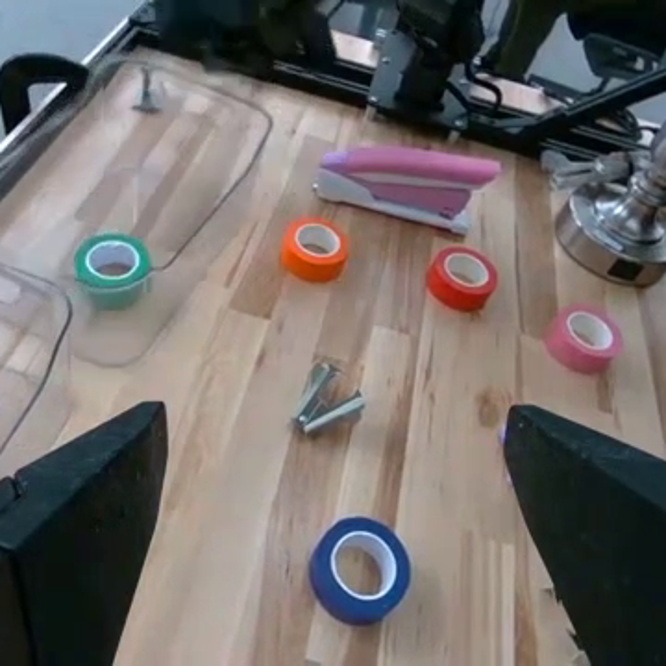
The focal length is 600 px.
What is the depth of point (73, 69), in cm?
64.6
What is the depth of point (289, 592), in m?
0.384
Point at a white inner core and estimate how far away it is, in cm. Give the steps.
Position in the image: (357, 539)
Opposite edges: (339, 541), (388, 591)
Size in pixels = sqrt((388 - 339)^2 + (591 - 541)^2) = 70 px
Real size: about 4.3 cm
Depth = focal length * real size / size in pixels = 600 * 4.3 / 70 = 36.9 cm
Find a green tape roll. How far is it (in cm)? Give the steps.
Position in the image: (110, 256)
Opposite edges: (112, 234), (112, 309)
Size in pixels = 309 - 234 = 75 px
Real size: about 6.3 cm
Depth = focal length * real size / size in pixels = 600 * 6.3 / 75 = 50.4 cm
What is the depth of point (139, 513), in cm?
9.1
